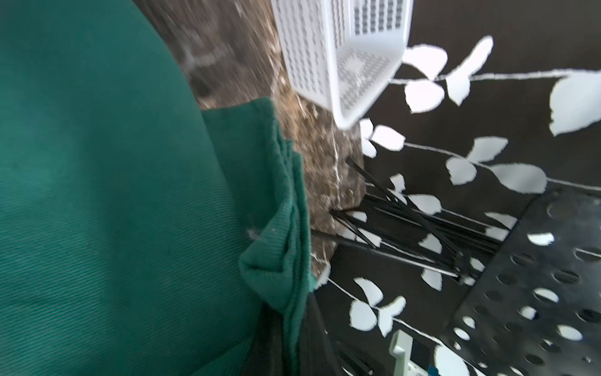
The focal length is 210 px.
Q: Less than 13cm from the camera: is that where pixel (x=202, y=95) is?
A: no
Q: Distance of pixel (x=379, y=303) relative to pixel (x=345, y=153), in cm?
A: It comes to 46.4cm.
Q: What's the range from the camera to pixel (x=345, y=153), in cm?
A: Its depth is about 55.8cm.
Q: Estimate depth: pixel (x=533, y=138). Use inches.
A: It's about 16.4in away.
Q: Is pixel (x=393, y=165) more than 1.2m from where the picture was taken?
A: no
